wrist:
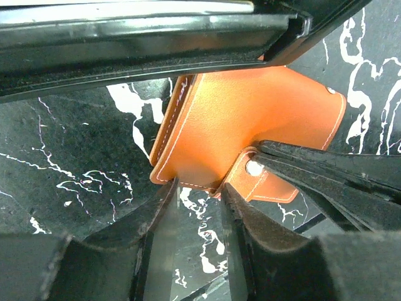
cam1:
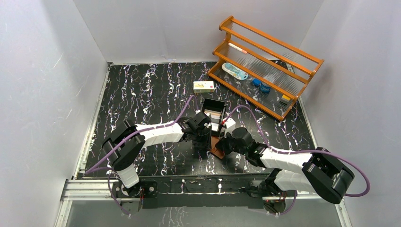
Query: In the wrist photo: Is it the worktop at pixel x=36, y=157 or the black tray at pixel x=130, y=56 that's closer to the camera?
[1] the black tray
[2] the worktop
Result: [1] the black tray
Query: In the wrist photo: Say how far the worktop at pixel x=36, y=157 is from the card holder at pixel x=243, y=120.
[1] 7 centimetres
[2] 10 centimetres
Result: [2] 10 centimetres
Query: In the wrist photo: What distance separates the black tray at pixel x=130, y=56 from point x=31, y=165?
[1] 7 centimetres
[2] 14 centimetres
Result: [1] 7 centimetres
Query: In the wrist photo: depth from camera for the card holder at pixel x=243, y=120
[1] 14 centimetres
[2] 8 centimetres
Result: [1] 14 centimetres
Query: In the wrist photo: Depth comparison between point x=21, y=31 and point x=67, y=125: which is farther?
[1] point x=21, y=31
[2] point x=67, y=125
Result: [2] point x=67, y=125
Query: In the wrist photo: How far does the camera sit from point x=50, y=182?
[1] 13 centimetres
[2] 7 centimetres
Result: [1] 13 centimetres
